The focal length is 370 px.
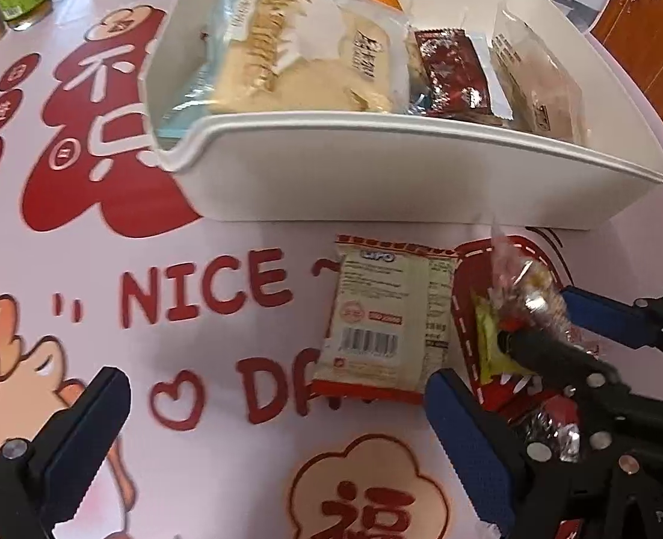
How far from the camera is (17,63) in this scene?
0.242 m

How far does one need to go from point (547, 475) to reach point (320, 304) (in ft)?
0.453

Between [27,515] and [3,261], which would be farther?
[3,261]

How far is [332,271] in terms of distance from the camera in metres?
0.194

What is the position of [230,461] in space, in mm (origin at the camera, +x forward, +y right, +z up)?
(150, -44, -89)

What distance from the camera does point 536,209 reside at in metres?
0.198

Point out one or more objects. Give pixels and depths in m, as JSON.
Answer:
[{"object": "counter", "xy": [185, 343], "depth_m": 0.168}, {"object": "yellow-green wrapper", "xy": [495, 349], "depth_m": 0.171}, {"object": "white bin", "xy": [396, 174], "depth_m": 0.159}]

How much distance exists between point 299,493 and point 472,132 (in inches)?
6.74

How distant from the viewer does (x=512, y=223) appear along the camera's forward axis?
0.713 feet

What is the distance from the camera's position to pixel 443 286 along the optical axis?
17.9cm

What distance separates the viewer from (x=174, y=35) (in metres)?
0.149

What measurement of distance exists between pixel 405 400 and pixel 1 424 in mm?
219

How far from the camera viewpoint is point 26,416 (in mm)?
136

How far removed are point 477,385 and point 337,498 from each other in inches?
3.59

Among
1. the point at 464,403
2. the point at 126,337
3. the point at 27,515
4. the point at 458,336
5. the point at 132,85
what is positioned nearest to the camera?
the point at 27,515

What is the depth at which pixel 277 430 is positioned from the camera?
0.521 ft

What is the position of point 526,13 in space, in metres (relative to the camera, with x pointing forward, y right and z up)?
(0.264, 0.207, 0.247)

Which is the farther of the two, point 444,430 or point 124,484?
point 124,484
